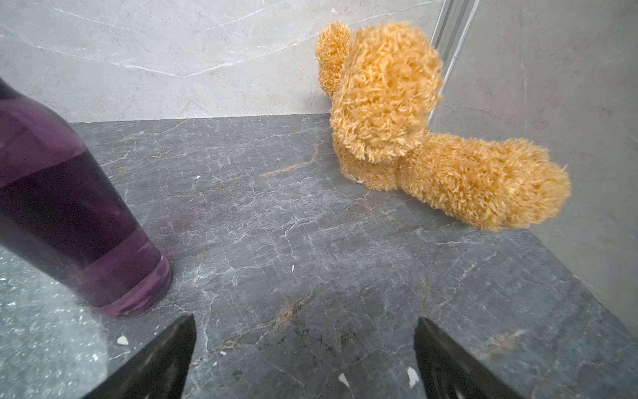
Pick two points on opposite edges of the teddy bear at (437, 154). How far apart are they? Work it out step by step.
Physical size ~ 24.1 cm
Edges: (317, 41), (514, 227)
Size in the image = sqrt((514 - 317)**2 + (227 - 41)**2) = 271 px
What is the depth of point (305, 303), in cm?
18.5
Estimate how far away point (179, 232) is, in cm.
22.9
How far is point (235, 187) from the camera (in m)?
0.278
